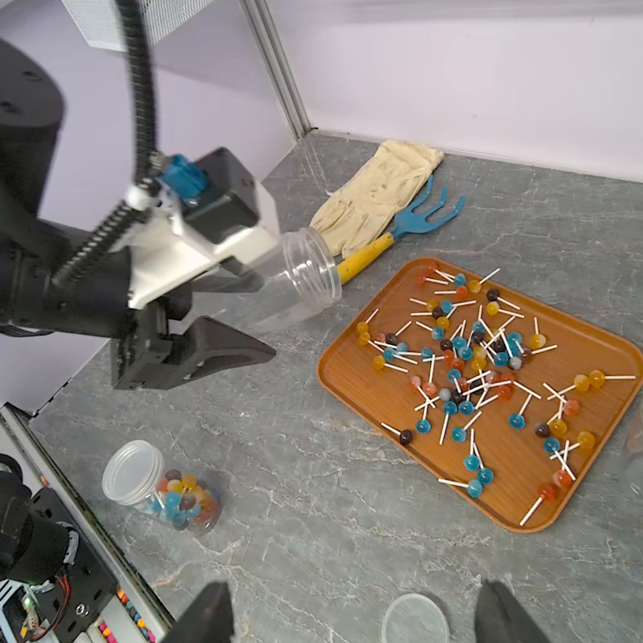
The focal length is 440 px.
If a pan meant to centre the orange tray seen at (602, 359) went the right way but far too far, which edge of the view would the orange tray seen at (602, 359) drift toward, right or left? left
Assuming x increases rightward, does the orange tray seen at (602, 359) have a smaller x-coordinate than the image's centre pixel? no
